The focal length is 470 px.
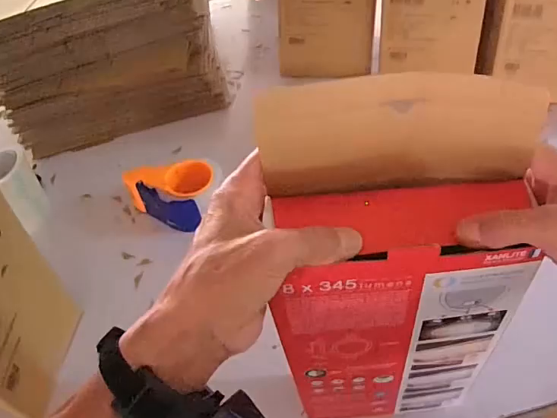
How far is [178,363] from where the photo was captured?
25.0 cm

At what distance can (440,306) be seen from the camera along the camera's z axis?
0.30 meters

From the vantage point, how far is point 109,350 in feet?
0.85

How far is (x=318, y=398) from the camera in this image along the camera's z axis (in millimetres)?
436

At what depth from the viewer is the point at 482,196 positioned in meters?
0.29

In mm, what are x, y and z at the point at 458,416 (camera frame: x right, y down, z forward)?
(199, 249, 483)

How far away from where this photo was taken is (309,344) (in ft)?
1.15

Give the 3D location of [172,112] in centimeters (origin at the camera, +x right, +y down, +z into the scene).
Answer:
(-21.4, -18.4, 89.3)

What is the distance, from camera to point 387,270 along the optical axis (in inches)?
10.80

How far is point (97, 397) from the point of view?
0.25 m

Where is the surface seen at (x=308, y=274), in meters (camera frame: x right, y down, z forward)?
(0.017, 0.039, 0.277)

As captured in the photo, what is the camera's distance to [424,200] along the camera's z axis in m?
0.30
